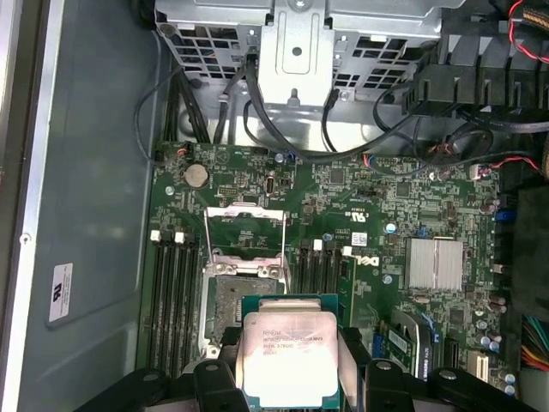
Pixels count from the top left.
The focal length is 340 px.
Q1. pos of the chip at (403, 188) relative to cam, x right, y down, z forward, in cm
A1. [11.4, -1.9, 29.7]

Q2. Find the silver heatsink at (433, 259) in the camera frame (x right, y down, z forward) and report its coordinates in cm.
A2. [13.4, 4.2, 28.2]

